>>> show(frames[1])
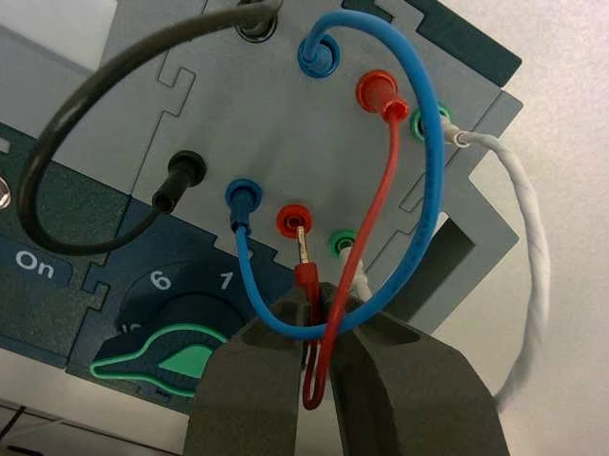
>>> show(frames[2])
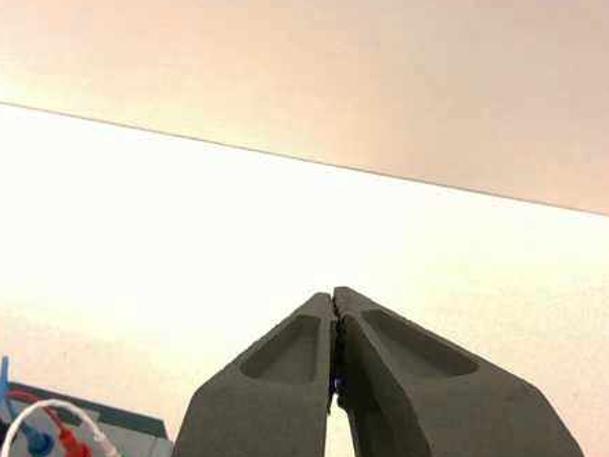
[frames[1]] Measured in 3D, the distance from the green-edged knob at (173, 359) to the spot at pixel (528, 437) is 35.9 centimetres.
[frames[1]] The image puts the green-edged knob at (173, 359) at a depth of 16.8 centimetres.
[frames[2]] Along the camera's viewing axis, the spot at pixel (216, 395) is 8.3 centimetres out.
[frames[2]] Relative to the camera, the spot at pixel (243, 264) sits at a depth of 54.0 centimetres.
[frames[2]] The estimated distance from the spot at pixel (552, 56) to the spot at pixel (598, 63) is 3.9 centimetres.
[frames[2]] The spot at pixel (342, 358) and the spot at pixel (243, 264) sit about 42.0 centimetres from each other.
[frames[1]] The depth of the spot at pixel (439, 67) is 13.8 centimetres.
